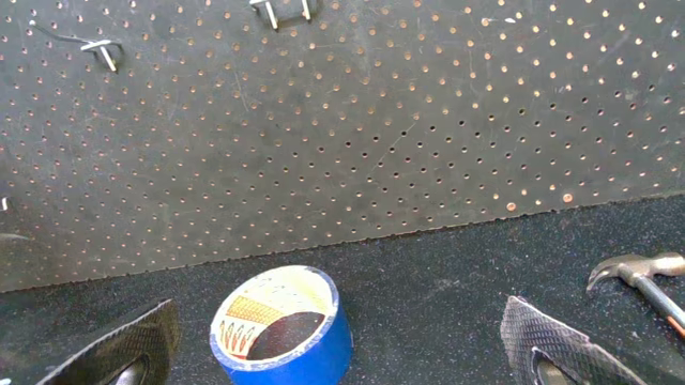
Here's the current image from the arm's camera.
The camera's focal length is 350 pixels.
Query: Would a small rightward shift of the gripper, as seen by the wrist camera, take it away from or toward the tape roll?
Result: Away from
Query: Would a small leftward shift of the gripper, as seen by the wrist camera, take it away from or toward the tape roll?
Result: Toward
